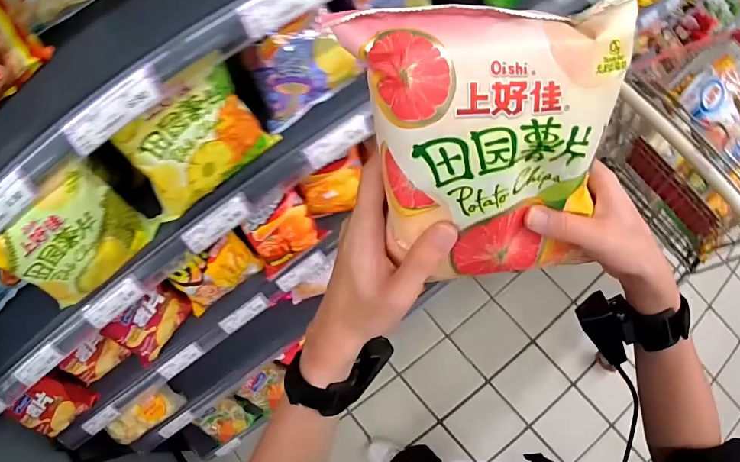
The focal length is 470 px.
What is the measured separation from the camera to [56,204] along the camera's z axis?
0.384m

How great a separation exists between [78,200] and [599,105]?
1.498ft

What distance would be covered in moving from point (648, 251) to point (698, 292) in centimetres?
157.8

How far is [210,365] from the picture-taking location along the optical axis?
978mm

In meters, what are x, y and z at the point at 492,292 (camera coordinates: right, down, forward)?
(0.419, 0.215, 1.585)

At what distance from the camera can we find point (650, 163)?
0.950 meters

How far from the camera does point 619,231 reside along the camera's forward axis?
0.964 feet

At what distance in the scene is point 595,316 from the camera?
354mm

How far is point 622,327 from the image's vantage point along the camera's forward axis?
1.151 ft

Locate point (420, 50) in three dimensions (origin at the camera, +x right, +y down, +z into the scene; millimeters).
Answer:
(24, -91, 227)

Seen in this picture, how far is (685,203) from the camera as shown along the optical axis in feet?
3.053

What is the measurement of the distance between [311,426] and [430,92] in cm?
27.7

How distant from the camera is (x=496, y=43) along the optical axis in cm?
22.4

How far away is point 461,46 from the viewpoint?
0.225m

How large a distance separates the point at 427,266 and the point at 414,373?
1.269 meters

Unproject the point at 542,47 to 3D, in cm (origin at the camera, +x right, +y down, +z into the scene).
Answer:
(8.9, -9.6, 22.2)
